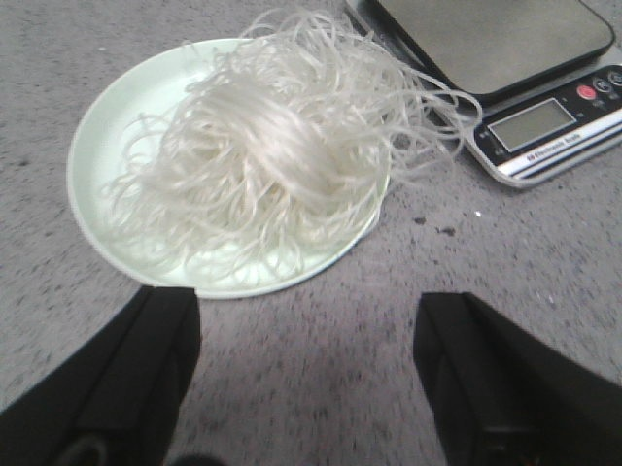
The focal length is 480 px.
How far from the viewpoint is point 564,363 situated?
0.079 m

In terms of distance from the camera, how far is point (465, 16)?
32.5 centimetres

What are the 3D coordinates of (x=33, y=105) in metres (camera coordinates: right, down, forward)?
(-0.182, -0.070, 0.315)

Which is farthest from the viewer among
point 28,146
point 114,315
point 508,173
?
point 28,146

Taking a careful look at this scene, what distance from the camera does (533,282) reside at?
0.859 feet

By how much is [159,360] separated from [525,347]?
64 mm

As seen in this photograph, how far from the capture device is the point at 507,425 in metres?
0.073

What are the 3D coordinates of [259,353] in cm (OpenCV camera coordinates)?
(-2.6, 7.0, 23.6)

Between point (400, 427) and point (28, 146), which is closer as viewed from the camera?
point (400, 427)

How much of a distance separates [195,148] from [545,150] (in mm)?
202

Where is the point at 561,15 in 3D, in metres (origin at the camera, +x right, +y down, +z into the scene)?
(0.172, -0.136, 0.331)

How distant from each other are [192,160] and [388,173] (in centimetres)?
10.8

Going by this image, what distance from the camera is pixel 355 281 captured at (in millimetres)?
258

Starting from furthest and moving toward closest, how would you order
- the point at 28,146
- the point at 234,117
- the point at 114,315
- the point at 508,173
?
1. the point at 28,146
2. the point at 508,173
3. the point at 114,315
4. the point at 234,117

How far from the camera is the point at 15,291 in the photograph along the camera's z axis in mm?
247

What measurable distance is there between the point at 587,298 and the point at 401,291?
10.0 centimetres

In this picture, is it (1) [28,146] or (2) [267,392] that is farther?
(1) [28,146]

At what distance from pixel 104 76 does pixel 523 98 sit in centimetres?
27.9

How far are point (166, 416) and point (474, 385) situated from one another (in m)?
0.053

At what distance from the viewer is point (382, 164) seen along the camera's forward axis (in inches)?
10.49

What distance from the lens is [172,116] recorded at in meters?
0.307

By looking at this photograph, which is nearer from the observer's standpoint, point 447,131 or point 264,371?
point 264,371

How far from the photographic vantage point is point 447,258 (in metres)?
0.268
